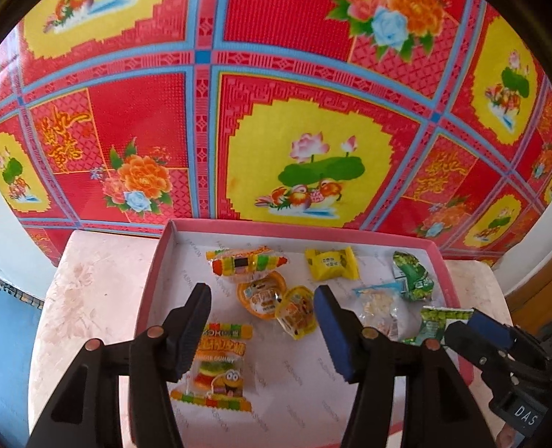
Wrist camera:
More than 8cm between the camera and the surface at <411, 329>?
Yes
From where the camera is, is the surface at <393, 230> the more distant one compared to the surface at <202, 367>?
Yes
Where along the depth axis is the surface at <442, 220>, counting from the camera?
19.5cm
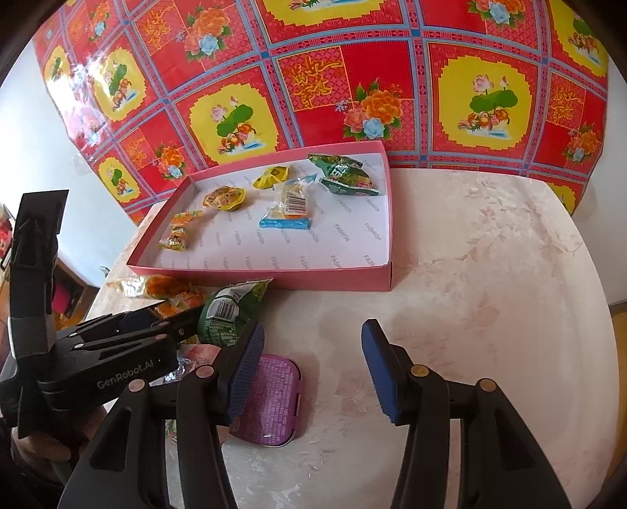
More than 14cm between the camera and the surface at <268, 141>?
Yes
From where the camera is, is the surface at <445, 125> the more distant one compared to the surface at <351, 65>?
Yes
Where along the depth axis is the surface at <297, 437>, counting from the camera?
11.7cm
